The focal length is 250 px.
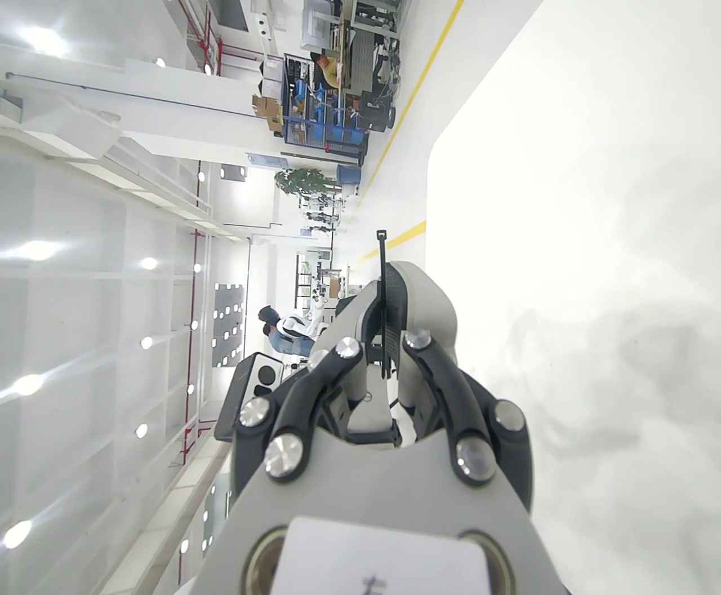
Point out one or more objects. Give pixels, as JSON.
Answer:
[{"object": "zip tie", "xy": [382, 263]}]

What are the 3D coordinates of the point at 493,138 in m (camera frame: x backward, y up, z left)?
(-0.347, 0.194, -0.154)

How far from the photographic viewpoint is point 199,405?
5985 millimetres

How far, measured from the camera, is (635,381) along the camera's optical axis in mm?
178

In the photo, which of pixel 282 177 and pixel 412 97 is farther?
pixel 282 177

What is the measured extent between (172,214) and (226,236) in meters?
1.25

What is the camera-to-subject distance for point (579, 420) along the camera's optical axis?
214 millimetres

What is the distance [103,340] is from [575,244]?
6.05m

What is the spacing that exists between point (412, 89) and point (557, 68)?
301.6cm

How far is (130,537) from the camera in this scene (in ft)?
13.93

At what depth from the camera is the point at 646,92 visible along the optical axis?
181 millimetres

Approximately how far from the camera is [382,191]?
3739mm

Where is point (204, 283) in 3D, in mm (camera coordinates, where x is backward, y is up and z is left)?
(-6258, -117, 4439)

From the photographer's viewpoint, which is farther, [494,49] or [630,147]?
[494,49]

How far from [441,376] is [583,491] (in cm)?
24.5

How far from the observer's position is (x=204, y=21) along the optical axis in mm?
5348

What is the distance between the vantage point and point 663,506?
0.16 meters

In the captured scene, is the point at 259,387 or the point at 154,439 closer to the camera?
the point at 259,387
